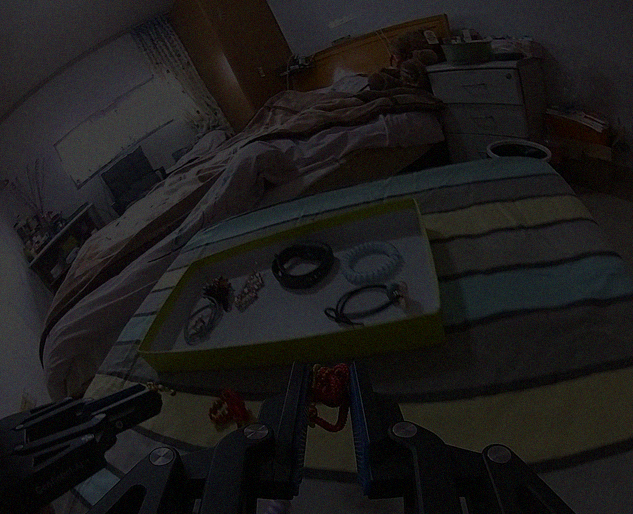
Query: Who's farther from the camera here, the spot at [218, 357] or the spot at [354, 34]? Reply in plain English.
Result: the spot at [354, 34]
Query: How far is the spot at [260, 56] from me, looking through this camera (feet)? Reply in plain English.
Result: 6.9 ft, roughly.
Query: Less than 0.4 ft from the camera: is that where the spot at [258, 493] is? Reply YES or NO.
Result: YES
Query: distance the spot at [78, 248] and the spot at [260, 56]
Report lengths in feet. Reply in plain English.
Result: Roughly 7.0 ft in a straight line.
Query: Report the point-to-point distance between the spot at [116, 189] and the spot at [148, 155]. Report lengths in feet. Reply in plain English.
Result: Estimated: 1.5 ft.
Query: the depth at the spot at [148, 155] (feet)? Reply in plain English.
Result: Its depth is about 8.1 ft.
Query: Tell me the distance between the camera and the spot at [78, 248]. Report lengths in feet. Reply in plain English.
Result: Close to 6.6 ft.
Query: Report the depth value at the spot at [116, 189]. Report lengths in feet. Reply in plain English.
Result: Looks like 7.5 ft.
